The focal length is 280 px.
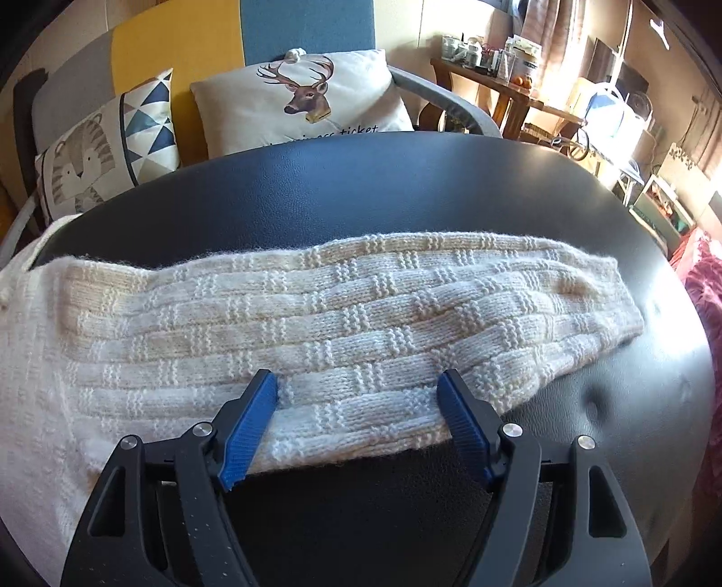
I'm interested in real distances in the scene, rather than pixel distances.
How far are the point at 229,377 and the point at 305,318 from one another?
0.05m

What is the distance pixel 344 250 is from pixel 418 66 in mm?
1189

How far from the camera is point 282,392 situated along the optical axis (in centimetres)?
11.8

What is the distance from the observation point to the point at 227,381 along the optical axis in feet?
0.39

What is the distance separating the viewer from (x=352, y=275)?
6.00 inches

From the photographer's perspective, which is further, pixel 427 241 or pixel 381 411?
pixel 427 241

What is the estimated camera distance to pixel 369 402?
11.6 cm

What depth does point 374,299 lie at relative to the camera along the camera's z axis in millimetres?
144

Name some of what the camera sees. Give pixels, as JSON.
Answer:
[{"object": "cluttered wooden side table", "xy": [512, 90]}, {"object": "deer cushion", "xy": [302, 99]}]

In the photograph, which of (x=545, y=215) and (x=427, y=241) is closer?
(x=427, y=241)

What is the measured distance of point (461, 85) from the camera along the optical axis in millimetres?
842

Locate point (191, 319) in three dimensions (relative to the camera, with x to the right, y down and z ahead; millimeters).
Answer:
(-92, 12, 132)

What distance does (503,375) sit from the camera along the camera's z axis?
0.11 metres

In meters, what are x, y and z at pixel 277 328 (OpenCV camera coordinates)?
(-0.040, 0.015, 0.135)

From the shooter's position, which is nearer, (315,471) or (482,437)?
(482,437)

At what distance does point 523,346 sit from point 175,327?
0.18m

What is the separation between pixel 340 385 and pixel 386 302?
0.160ft

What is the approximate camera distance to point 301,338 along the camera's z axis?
5.22 inches
